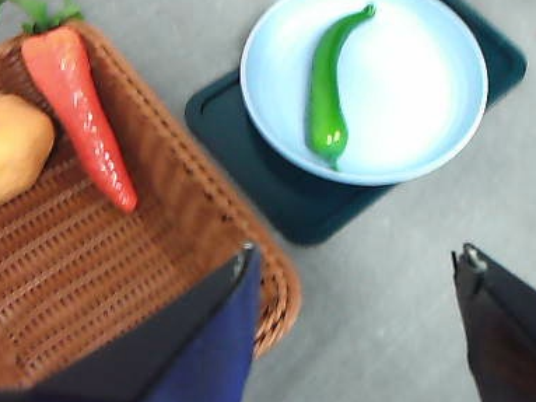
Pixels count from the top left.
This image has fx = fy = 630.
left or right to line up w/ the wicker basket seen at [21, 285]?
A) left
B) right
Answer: A
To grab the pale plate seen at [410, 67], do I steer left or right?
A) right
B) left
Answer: A
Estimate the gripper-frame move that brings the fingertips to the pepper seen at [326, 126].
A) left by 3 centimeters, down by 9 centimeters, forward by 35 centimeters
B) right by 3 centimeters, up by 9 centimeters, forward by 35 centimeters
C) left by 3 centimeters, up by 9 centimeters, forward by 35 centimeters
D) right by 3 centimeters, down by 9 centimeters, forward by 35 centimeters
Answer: A
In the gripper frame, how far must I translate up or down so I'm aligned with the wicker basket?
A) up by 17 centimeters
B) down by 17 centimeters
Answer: B
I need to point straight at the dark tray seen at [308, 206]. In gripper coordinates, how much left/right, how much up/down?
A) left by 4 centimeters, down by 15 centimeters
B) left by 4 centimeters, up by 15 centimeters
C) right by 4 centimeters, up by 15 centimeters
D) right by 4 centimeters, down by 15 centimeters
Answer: A
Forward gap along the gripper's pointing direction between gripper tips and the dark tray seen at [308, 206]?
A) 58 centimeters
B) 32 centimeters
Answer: B
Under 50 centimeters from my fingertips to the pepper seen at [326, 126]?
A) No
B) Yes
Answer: B
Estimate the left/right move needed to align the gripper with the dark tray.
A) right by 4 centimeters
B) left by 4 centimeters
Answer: B
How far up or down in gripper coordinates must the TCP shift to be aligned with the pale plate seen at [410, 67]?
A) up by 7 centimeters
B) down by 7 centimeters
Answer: B
